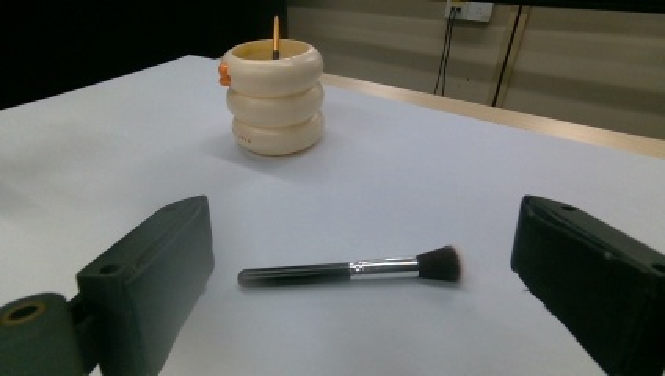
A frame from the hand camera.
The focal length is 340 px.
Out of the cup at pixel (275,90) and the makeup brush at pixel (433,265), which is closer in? The makeup brush
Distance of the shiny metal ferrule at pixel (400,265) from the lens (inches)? 8.9 inches
